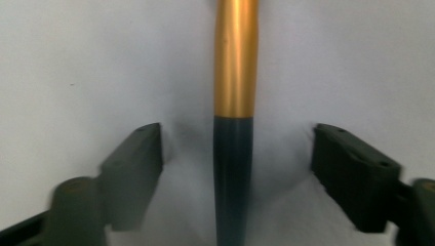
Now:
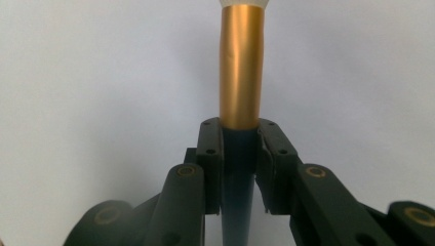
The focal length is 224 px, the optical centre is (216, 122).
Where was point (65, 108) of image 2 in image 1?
out of view
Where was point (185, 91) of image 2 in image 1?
[188, 15]
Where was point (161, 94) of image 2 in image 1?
[149, 15]
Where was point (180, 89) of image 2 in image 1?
[180, 11]
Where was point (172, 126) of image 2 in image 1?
[163, 70]
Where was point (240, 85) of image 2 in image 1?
moved
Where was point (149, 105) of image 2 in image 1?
[128, 30]
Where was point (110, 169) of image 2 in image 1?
[65, 123]
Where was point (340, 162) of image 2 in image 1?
[404, 158]
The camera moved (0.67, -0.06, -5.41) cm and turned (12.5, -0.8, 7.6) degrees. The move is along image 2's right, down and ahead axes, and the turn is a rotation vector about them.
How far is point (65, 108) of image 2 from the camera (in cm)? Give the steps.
Match in image 1: out of view, so can't triangulate
Depth by eye: about 16.2 cm
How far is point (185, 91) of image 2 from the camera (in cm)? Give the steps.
Match in image 1: (188, 15)
Lens distortion: small
With the camera's turn undone = (188, 15) rotated by (-12.5, 0.8, -7.6) degrees = (183, 74)
Shift in y = 74 - 91 = -17 px
Pixels from centre = 74 - 122 = -48 px
Depth = (focal length * move down - pixels from centre * move ahead) / shift = (224 * (-0.06) - (-48) * (-5.41)) / (-17) = (-13.44 - 259.68) / (-17) = -273.12 / (-17) = 16.1 cm
